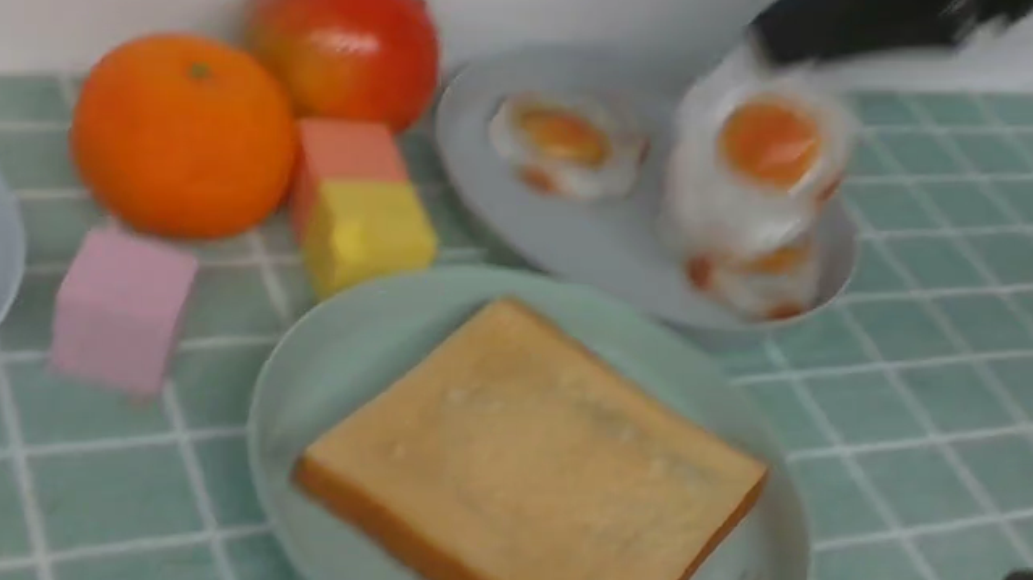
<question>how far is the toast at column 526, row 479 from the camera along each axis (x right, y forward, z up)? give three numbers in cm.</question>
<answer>0.0, 45.3, -5.1</answer>
